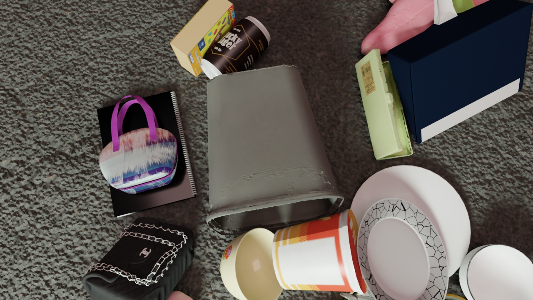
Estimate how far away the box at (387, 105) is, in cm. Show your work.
Opposite edges: (369, 52), (394, 158)
True span: about 19.8 cm
Apparent span = sqrt((394 - 369)^2 + (158 - 52)^2) = 109 px
Focal length: about 380 px
Depth = focal length * true span / apparent span = 380 * 19.8 / 109 = 69.0 cm
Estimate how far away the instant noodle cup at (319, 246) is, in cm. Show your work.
Opposite edges: (272, 253), (357, 253)
True span: about 13.3 cm
Apparent span = 357 - 272 = 85 px
Depth = focal length * true span / apparent span = 380 * 13.3 / 85 = 59.5 cm
